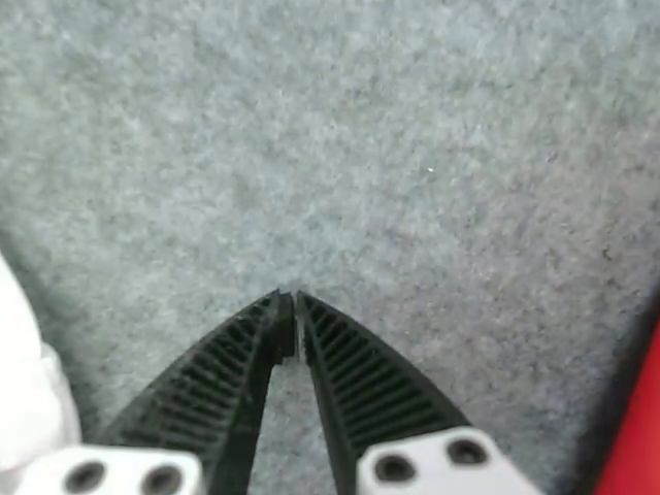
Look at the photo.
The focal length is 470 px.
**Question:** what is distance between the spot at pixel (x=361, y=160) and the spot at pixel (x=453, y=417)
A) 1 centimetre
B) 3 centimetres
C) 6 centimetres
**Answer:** C) 6 centimetres

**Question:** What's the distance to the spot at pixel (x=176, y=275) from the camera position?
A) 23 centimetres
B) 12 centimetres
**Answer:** B) 12 centimetres

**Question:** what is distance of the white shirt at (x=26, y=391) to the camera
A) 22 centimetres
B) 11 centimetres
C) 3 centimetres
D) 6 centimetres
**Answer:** B) 11 centimetres

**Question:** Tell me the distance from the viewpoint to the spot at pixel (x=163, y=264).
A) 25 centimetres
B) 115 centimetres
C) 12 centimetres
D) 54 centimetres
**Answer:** C) 12 centimetres

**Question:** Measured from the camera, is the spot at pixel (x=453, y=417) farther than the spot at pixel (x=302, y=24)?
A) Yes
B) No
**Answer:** B) No

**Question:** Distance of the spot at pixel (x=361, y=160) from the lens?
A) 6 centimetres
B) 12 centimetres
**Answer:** B) 12 centimetres

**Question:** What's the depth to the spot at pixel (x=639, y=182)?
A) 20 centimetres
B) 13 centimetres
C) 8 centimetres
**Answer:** B) 13 centimetres

